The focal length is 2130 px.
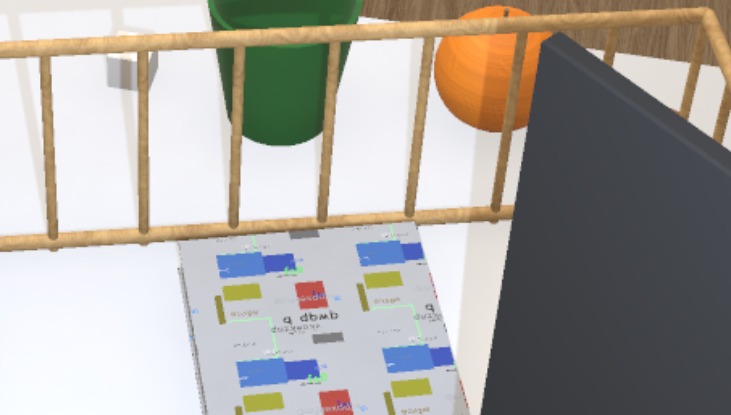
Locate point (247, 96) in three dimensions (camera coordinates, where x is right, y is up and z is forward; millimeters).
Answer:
(-65, 61, 1175)

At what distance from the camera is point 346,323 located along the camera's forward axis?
1.082 metres

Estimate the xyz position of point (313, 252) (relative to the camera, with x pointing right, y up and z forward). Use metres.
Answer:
(-0.027, -0.024, 1.116)

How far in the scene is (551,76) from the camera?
626 mm

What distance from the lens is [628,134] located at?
0.611 meters

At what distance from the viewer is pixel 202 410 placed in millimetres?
1061

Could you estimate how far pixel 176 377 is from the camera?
1077 millimetres

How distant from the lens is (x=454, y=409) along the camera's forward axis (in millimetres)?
1047

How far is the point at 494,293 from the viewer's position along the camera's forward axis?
1134 mm

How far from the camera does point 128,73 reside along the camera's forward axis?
121.8 centimetres

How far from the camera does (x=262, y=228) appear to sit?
114.4 cm
